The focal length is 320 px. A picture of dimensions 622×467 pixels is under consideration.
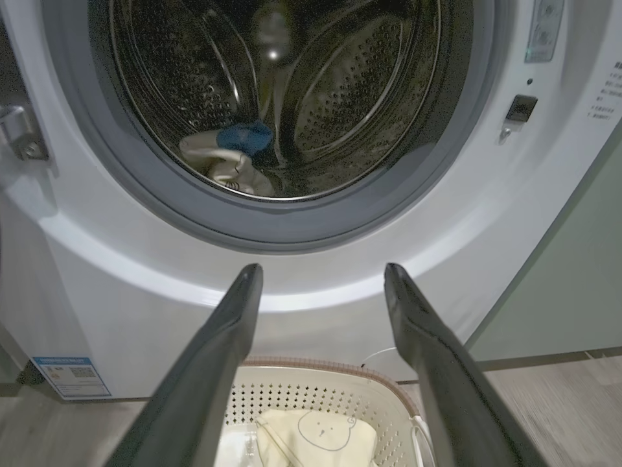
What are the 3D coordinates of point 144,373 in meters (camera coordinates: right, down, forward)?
(-0.229, 0.193, 0.440)

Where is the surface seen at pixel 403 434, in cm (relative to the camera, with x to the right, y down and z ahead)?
(11.4, 25.1, 38.8)

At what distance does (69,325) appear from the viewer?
362mm

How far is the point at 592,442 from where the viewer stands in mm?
526

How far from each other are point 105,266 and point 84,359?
185 mm

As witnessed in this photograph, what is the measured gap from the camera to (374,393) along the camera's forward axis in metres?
0.42

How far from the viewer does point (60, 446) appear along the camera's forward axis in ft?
1.50

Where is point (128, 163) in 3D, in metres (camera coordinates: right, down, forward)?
(-0.154, -0.059, 0.268)

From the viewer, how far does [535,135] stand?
279 millimetres

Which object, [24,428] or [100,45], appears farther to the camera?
[24,428]

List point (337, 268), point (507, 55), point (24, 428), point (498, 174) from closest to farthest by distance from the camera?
1. point (507, 55)
2. point (498, 174)
3. point (337, 268)
4. point (24, 428)

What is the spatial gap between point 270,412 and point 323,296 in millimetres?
216

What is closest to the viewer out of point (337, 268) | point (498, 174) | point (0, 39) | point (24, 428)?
point (0, 39)

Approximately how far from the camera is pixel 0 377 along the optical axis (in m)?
0.43

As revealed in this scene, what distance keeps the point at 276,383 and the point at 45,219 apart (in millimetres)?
330

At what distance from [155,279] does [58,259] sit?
0.09 metres

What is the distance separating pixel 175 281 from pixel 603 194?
47.4cm

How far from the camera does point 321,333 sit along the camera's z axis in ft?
1.38

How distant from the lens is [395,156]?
34.3 cm

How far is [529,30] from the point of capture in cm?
22.5

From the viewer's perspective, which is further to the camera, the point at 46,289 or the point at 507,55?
the point at 46,289

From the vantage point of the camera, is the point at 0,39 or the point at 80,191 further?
the point at 80,191

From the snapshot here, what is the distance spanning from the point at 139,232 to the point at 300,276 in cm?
17.3
